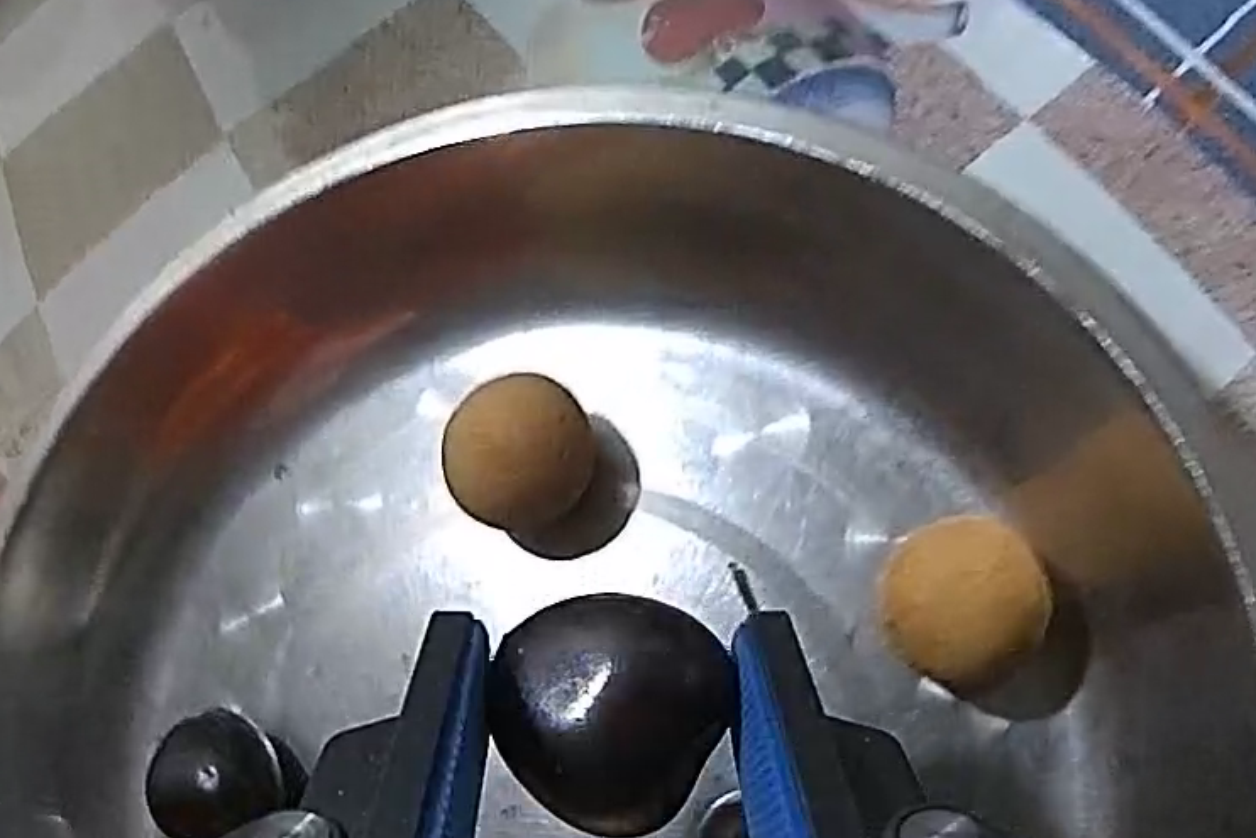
[request] Assuming the lens faces south, is the small dark fruit at (x=215, y=781) east or west of the dark plum?
[reply] east
[request] If the image were flipped top-to-bottom, would the dark plum lie to the right or left of the small dark fruit at (x=215, y=781)?
[reply] right
[request] If the small dark fruit at (x=215, y=781) were moved to exactly where the dark plum is, would it look bigger in the photo?
[reply] yes
